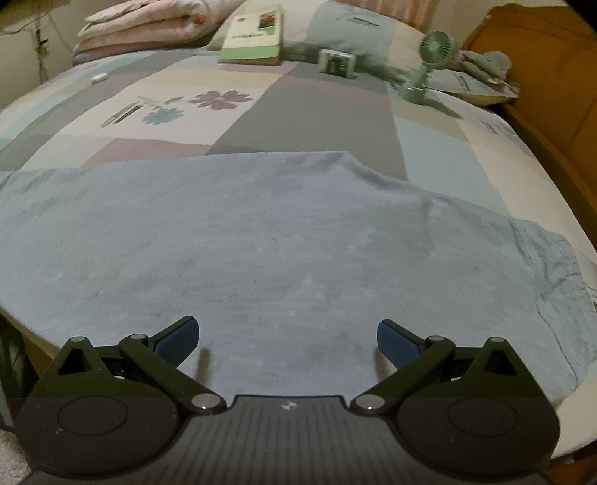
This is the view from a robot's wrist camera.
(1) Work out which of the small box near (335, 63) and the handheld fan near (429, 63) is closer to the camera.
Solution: The handheld fan.
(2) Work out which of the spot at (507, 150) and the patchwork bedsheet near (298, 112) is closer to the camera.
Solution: The patchwork bedsheet near (298, 112).
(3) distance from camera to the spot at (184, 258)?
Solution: 205 mm.
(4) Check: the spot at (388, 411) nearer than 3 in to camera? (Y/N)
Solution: Y.
